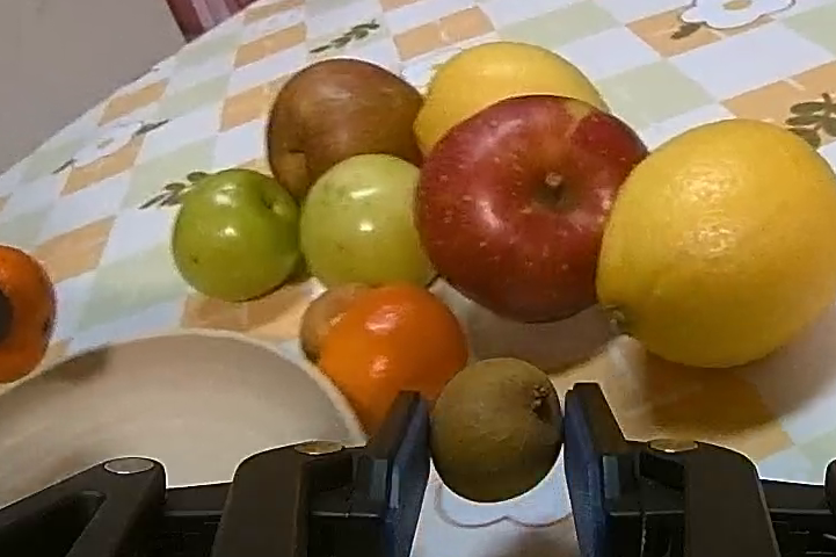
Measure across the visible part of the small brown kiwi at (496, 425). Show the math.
Real size ≈ 2.4 cm
Endpoints: (496, 359), (496, 503)
Size in the image = 503 − 359 = 144 px
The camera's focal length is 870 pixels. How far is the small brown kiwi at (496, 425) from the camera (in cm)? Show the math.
Depth = focal length × real size / size in the image = 870 × 2.4 / 144 = 14.5 cm
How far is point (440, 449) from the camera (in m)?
0.134
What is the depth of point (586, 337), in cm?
23.6
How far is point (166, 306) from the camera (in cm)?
32.3
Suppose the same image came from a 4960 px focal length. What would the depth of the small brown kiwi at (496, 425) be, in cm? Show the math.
Depth = focal length × real size / size in the image = 4960 × 2.4 / 144 = 82.7 cm
